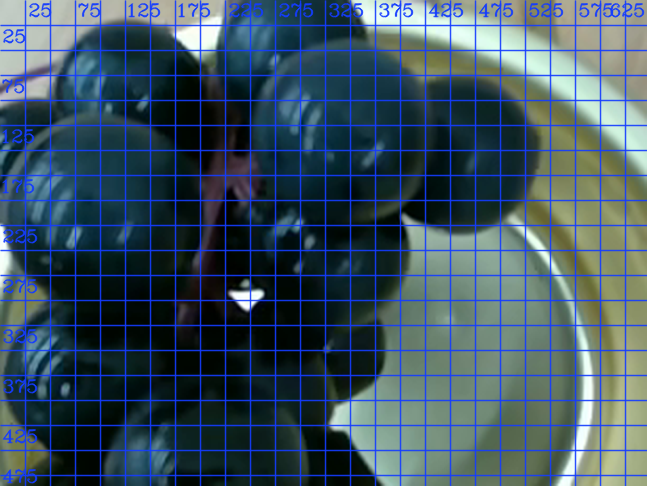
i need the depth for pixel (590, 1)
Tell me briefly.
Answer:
Along the camera's viewing axis, pixel (590, 1) is 0.235 meters out.
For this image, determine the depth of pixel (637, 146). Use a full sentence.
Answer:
In this image, the depth of pixel (637, 146) is roughly 0.152 meters.
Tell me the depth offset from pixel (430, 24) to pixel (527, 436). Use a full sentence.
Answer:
The offset in depth of pixel (527, 436) relative to pixel (430, 24) is 0.049 meters.
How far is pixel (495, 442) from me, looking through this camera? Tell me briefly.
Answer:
Pixel (495, 442) has a depth from the camera of 0.216 meters.
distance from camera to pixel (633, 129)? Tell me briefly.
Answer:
The z-distance from the camera to pixel (633, 129) is 0.153 meters.
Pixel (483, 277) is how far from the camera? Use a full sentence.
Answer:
The distance from the camera to pixel (483, 277) comes out to 0.222 meters.
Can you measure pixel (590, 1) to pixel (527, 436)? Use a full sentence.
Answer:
The actual distance between pixel (590, 1) and pixel (527, 436) is close to 0.123 meters.
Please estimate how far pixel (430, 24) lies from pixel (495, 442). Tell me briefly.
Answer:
The estimated distance from pixel (495, 442) to pixel (430, 24) is 0.111 meters.
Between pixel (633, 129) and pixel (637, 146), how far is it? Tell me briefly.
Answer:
The estimated distance from pixel (633, 129) to pixel (637, 146) is 0.003 meters.
